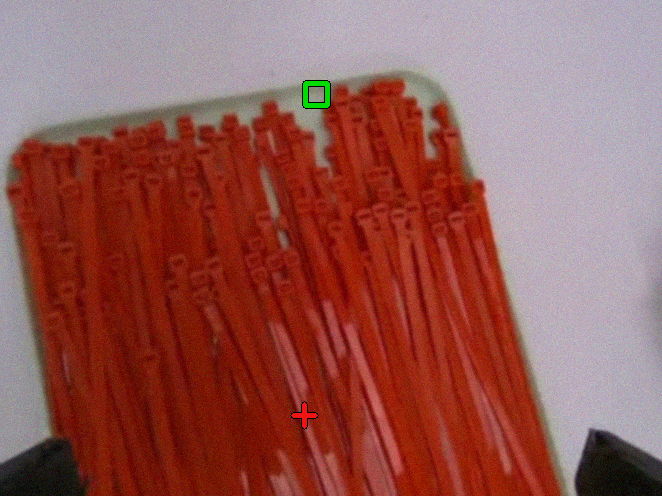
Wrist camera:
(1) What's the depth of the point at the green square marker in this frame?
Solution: ~31.9 cm
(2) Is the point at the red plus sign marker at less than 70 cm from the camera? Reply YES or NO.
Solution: YES
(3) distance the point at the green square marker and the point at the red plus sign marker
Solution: ~19.1 cm
